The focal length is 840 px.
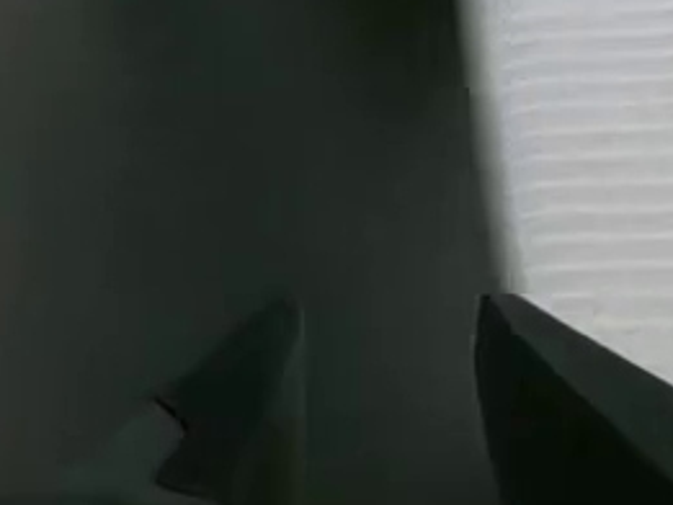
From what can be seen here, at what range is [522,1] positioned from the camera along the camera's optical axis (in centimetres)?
24.0

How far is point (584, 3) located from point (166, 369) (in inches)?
6.15

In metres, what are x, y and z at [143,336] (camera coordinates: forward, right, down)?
(0.236, -0.055, 0.023)

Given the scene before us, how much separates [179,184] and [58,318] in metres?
0.053

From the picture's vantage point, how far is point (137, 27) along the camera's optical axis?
27.2 cm

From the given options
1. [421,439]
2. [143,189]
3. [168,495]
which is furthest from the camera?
[143,189]

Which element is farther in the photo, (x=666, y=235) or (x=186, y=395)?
(x=666, y=235)

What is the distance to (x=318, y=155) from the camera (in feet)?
0.792

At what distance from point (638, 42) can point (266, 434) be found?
0.632 ft

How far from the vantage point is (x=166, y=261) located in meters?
0.242

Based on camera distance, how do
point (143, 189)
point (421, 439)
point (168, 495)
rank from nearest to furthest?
point (168, 495) < point (421, 439) < point (143, 189)

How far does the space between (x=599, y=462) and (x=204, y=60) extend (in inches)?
8.42

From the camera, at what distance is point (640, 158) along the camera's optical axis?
0.717 feet

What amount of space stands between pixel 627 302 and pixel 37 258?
0.169 m

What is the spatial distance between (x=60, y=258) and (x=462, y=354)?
0.404ft

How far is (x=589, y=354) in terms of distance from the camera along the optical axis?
88 mm

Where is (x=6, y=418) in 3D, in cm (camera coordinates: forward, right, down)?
(23.9, -9.5, 4.7)

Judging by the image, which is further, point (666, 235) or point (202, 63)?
point (202, 63)

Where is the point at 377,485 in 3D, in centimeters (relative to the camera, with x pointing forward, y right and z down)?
(20.9, 1.0, 5.6)

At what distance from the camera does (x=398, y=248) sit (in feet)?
0.745

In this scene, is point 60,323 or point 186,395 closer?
point 186,395

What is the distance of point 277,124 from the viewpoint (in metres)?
0.248

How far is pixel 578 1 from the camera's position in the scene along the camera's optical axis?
235 mm
